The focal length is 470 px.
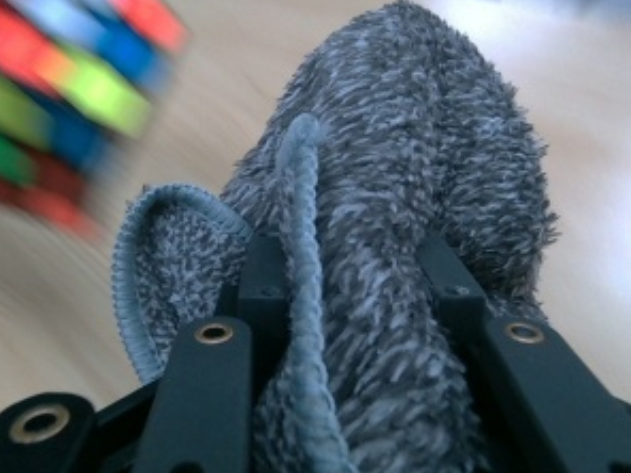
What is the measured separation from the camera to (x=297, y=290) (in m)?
0.076

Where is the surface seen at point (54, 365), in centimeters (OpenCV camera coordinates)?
(-11.0, 5.4, 19.2)

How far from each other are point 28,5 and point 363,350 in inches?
4.81

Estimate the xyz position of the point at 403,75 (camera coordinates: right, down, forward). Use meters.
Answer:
(0.020, -0.037, 0.106)

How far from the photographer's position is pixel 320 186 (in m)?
0.089

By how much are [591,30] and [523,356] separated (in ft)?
1.346

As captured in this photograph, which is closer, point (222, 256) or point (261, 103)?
point (222, 256)

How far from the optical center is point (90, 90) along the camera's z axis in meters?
0.124

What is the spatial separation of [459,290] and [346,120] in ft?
0.142

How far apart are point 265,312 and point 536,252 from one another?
64 mm

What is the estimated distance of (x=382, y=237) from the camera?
0.265ft

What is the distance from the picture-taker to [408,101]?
0.099 m

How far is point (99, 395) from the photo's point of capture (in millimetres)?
181

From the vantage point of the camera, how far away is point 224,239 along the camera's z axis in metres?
0.104

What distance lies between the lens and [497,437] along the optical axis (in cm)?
6.6

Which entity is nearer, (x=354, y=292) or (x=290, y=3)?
(x=354, y=292)

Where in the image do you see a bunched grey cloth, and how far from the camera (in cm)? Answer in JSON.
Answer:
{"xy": [408, 188], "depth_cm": 8.8}

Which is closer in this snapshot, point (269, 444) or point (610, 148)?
point (269, 444)
